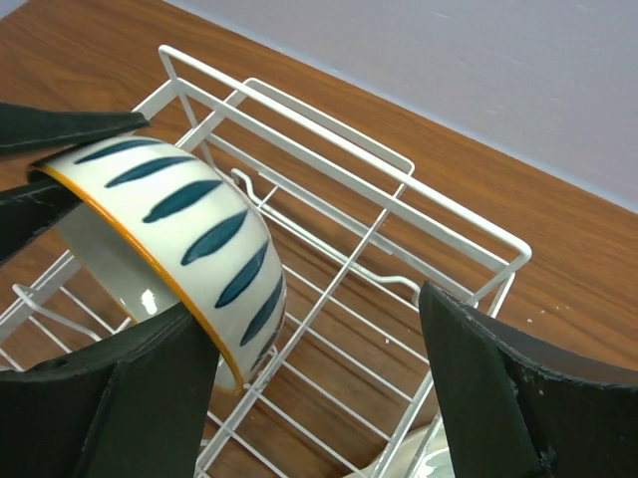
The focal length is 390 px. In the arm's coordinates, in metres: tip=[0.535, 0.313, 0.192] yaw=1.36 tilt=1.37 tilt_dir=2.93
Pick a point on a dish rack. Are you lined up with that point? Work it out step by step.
Dish rack: at (397, 288)
Going straight down, the gripper lands at: (327, 373)
Gap right in the picture ≈ 0.057 m
Gap up in the picture ≈ 0.066 m
Picture right, in the arm's axes = (cos(yaw), sin(yaw)) = (cos(1.36), sin(1.36)) = (0.209, 0.978)
Picture up, in the arm's axes = (-sin(yaw), cos(yaw)) = (-0.978, 0.209)
Move = gap right × picture right + gap up × picture up = 0.057 × (0.209, 0.978) + 0.066 × (-0.978, 0.209) = (-0.053, 0.070) m
New position = tip + move = (0.535, 0.313) + (-0.053, 0.070) = (0.482, 0.383) m
Distance to move = √((-0.053)² + 0.070²) = 0.088 m
Lined up (within 0.02 m)? 0.088 ≥ 0.02, so no
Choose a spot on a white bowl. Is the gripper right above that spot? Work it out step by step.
White bowl: at (164, 233)
Going straight down, the gripper lands at: (327, 373)
Gap right in the picture ≈ -0.044 m
Gap up in the picture ≈ 0.001 m
Picture right, in the arm's axes = (cos(yaw), sin(yaw)) = (cos(1.36), sin(1.36)) = (0.209, 0.978)
Picture up, in the arm's axes = (-sin(yaw), cos(yaw)) = (-0.978, 0.209)
Move = gap right × picture right + gap up × picture up = -0.044 × (0.209, 0.978) + 0.001 × (-0.978, 0.209) = (-0.010, -0.043) m
New position = tip + move = (0.535, 0.313) + (-0.010, -0.043) = (0.525, 0.270) m
Distance to move = √((-0.010)² + (-0.043)²) = 0.044 m
Lined up (within 0.02 m)? 0.044 ≥ 0.02, so no
